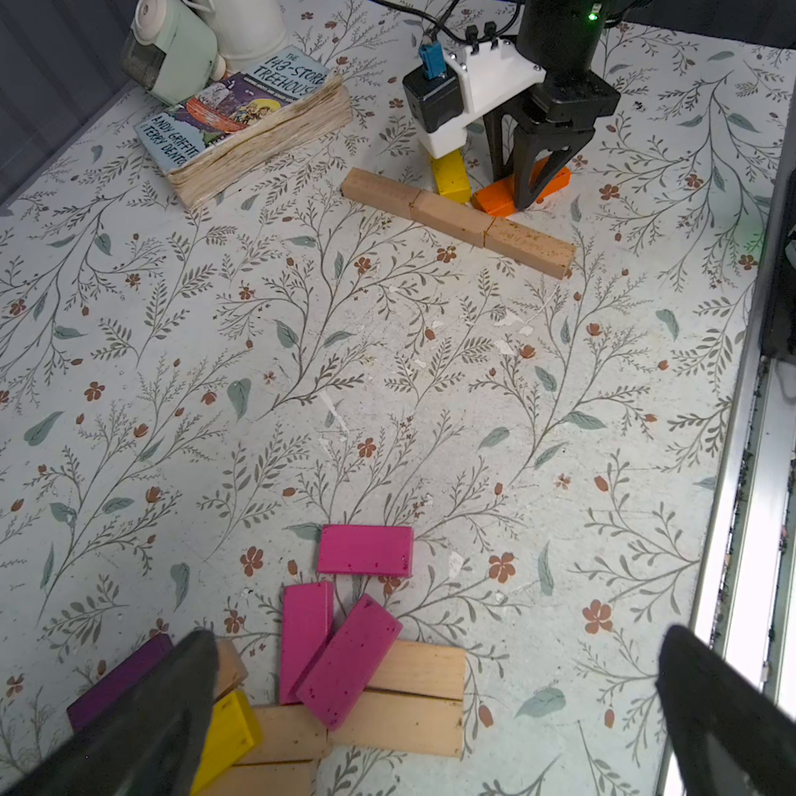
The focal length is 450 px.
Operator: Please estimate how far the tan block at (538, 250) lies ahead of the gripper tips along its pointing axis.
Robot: Close to 322 mm.
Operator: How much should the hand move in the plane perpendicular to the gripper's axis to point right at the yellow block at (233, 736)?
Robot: 108 mm to the left and 172 mm down in the tool frame.
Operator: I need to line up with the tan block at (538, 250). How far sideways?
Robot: About 87 mm to the right.
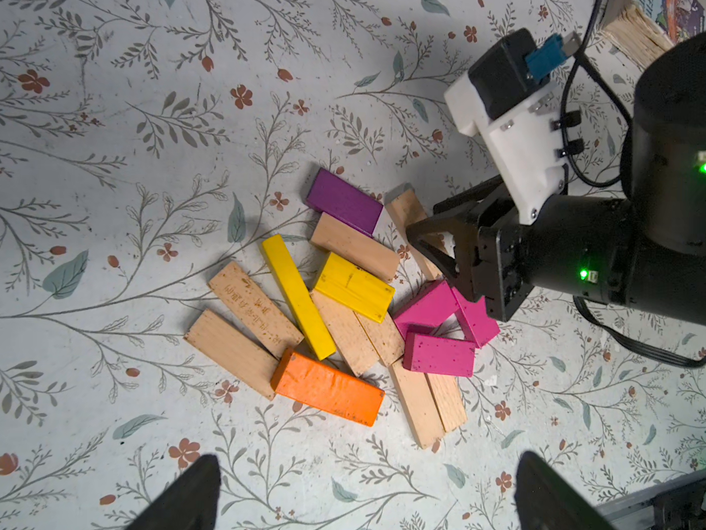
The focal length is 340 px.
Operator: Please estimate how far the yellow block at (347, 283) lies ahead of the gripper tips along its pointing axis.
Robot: Close to 163 mm.
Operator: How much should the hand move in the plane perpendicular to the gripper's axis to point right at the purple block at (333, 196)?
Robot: 25 mm to the left and 19 mm up in the tool frame.
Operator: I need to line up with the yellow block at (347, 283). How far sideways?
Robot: About 13 mm to the left.
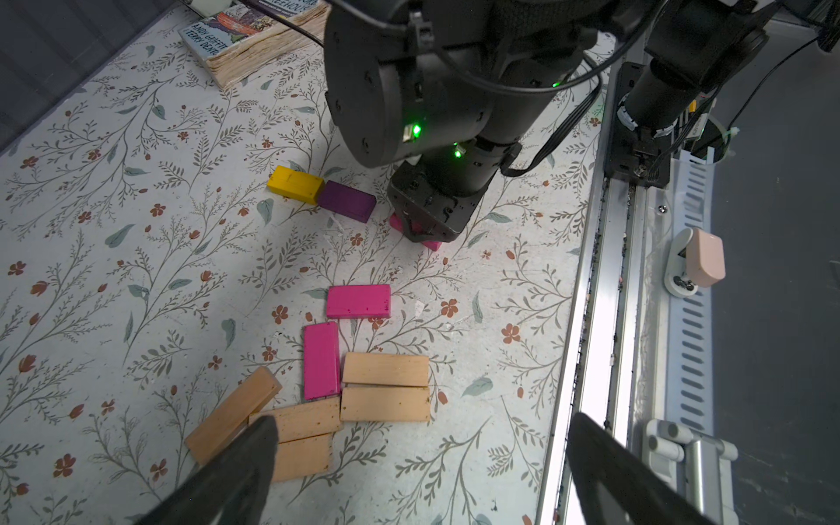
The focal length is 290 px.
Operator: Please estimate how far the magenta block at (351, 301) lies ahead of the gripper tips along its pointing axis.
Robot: Close to 173 mm.
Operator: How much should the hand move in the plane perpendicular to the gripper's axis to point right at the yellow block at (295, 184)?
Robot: 141 mm to the left and 10 mm up in the tool frame.
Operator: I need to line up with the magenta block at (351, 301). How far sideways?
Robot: About 65 mm to the left.
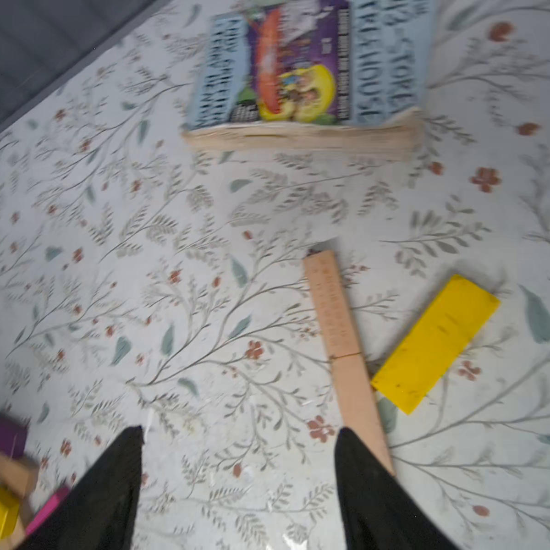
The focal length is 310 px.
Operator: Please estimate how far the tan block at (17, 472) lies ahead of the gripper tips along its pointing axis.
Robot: Close to 150 mm.
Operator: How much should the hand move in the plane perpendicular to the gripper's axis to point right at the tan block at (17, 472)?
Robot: 251 mm to the left and 257 mm down in the tool frame.
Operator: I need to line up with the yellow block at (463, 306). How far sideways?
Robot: About 145 mm to the right.
